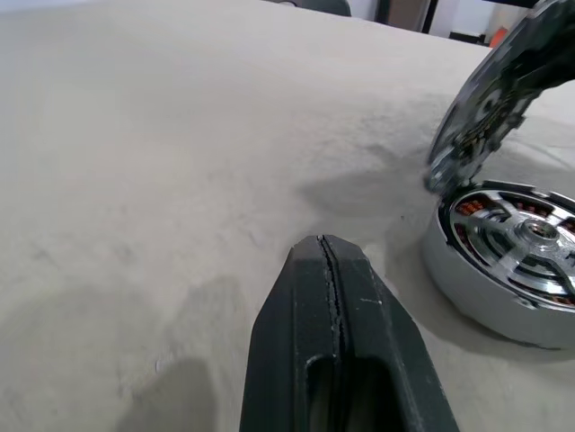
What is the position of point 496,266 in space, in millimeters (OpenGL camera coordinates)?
(85, -19, -140)

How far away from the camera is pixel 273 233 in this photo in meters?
0.177

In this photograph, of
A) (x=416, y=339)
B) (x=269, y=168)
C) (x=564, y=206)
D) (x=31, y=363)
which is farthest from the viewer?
(x=269, y=168)

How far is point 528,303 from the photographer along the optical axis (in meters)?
0.129

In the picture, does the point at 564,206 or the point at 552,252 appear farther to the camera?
the point at 564,206

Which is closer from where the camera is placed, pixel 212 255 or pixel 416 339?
pixel 416 339

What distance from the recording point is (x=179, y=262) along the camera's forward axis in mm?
158

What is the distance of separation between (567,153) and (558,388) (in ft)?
0.791

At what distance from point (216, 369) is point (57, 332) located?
2.39 inches

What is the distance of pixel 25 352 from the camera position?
121 mm

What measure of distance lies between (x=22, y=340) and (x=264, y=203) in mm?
120

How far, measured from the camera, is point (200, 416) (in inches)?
4.34

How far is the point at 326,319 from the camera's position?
63 millimetres

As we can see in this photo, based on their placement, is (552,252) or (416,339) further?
(552,252)

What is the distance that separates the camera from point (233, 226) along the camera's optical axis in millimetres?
179

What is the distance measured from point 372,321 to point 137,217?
0.148 meters

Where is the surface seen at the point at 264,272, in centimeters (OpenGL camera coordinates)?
(-0.9, -2.4, -15.7)

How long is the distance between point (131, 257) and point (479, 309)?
0.489ft

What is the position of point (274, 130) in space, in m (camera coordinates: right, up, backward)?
(-0.007, 0.065, -0.261)

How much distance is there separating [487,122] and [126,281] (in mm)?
186

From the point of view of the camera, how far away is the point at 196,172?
0.699ft

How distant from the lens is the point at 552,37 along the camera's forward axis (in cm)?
14.0

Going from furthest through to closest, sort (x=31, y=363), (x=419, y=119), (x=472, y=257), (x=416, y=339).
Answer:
1. (x=419, y=119)
2. (x=472, y=257)
3. (x=31, y=363)
4. (x=416, y=339)
